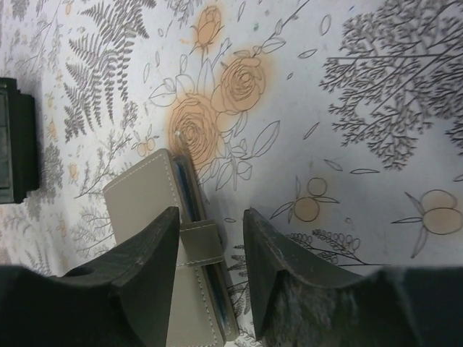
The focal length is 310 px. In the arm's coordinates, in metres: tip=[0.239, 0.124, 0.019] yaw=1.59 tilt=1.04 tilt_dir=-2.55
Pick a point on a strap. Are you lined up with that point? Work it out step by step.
Strap: at (200, 253)
Going straight down, the gripper lands at: (231, 211)
Error right in the picture ≈ -0.007 m
Error up in the picture ≈ -0.020 m
Picture right, in the arm's axes = (cos(yaw), sin(yaw)) = (cos(1.59), sin(1.59)) = (-0.019, 1.000)
Picture up, in the arm's axes = (-sin(yaw), cos(yaw)) = (-1.000, -0.019)
Move = error right × picture right + error up × picture up = -0.007 × (-0.019, 1.000) + (-0.020) × (-1.000, -0.019) = (0.020, -0.007) m
Target = tip + move = (0.239, 0.124) + (0.020, -0.007) = (0.259, 0.117) m
Length of the move = √(0.020² + (-0.007)²) = 0.021 m
Lined up (within 0.02 m)? 0.021 ≥ 0.02, so no
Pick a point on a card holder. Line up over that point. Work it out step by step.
Card holder: at (155, 186)
Going straight down, the gripper lands at: (231, 211)
Error right in the picture ≈ -0.041 m
Error up in the picture ≈ 0.012 m
Picture right, in the arm's axes = (cos(yaw), sin(yaw)) = (cos(1.59), sin(1.59)) = (-0.019, 1.000)
Picture up, in the arm's axes = (-sin(yaw), cos(yaw)) = (-1.000, -0.019)
Move = error right × picture right + error up × picture up = -0.041 × (-0.019, 1.000) + 0.012 × (-1.000, -0.019) = (-0.011, -0.041) m
Target = tip + move = (0.239, 0.124) + (-0.011, -0.041) = (0.228, 0.083) m
Length of the move = √((-0.011)² + (-0.041)²) = 0.042 m
Lined up before the move (within 0.02 m)? 0.042 ≥ 0.02, so no
